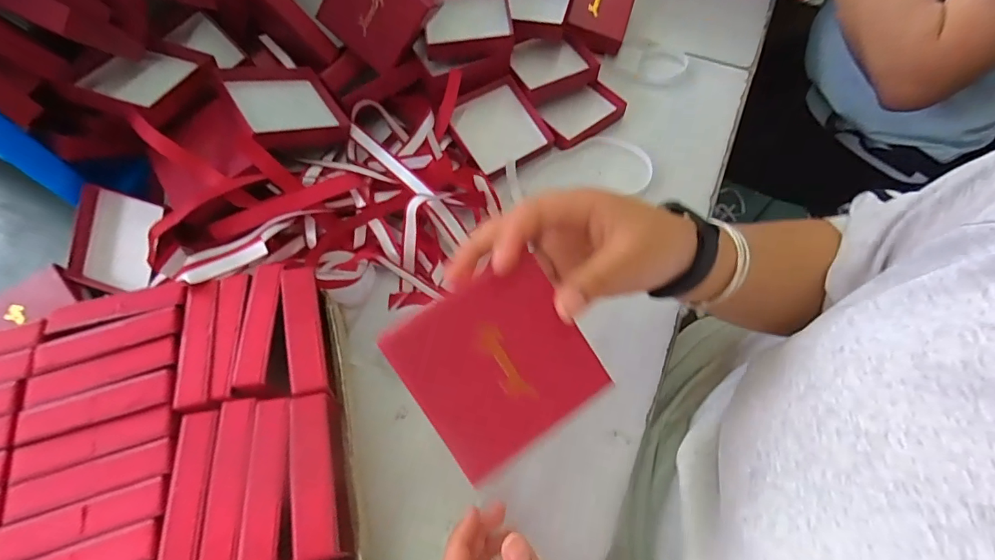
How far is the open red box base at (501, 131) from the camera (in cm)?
48.2
